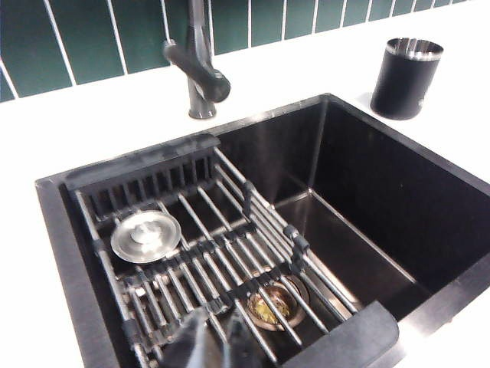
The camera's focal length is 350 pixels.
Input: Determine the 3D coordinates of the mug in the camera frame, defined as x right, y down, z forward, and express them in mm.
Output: (231, -173, 523)
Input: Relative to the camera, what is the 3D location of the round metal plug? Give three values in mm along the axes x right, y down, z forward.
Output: (-135, 66, 443)
